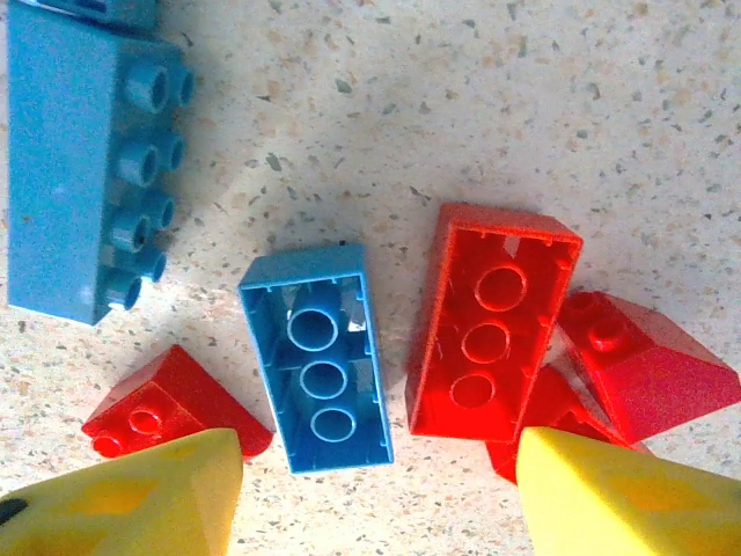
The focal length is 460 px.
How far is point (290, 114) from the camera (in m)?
0.116
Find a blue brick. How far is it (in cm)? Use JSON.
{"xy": [305, 298], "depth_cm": 11.6}
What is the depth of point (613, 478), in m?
0.068
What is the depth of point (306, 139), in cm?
11.9
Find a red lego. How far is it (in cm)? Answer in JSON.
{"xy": [170, 400], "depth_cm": 13.0}
